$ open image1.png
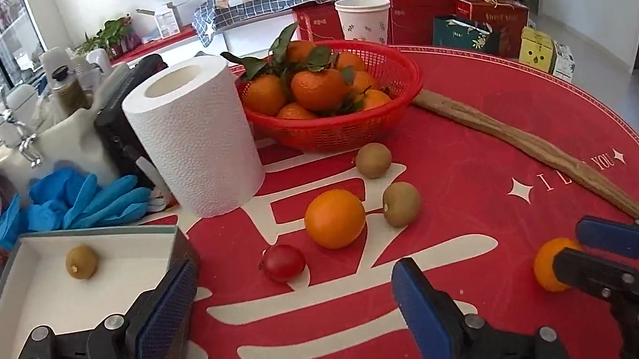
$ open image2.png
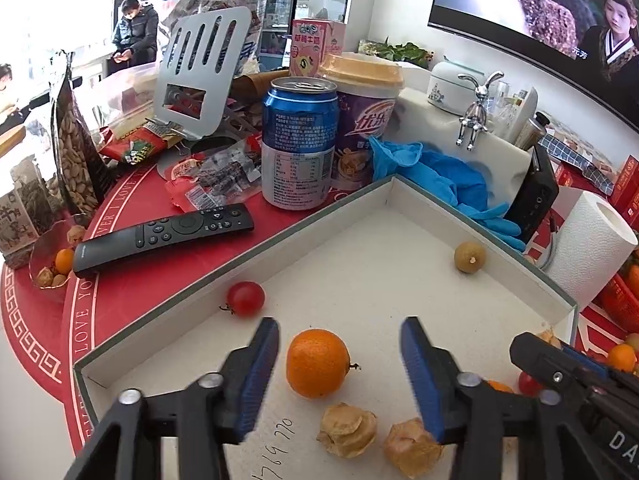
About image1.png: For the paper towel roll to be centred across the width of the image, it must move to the right.
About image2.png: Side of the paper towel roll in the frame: right.
